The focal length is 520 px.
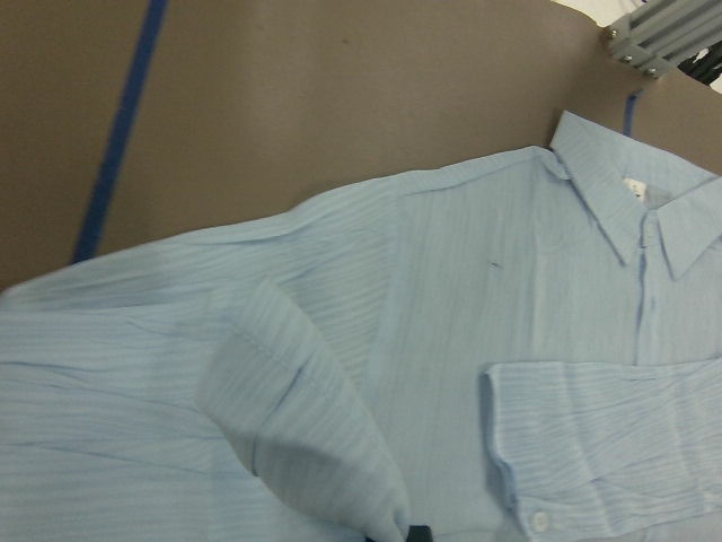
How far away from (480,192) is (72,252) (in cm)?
26.9

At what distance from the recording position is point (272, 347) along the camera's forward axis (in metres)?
0.210

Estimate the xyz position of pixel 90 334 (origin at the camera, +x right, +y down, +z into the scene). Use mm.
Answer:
(-137, 31, 264)

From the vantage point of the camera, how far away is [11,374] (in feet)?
0.812

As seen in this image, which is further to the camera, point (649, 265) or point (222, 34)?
point (649, 265)

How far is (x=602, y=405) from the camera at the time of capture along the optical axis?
402 mm

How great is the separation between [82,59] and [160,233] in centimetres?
10.4

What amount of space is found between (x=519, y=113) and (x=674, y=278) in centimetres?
20.6

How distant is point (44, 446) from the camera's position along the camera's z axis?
0.810ft

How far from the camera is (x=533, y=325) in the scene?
0.388 metres

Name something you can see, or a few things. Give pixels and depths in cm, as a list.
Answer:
- cuff (326, 451): 18.3 cm

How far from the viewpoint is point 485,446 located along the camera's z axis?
351 mm

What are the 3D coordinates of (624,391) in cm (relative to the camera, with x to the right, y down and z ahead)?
(20.8, 9.3, 41.4)

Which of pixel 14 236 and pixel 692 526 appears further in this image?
pixel 692 526

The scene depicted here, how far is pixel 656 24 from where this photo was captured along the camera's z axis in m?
0.435

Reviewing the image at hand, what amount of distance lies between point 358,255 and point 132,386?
0.494 feet

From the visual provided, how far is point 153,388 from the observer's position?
0.273 metres

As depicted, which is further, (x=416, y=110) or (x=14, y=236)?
(x=416, y=110)
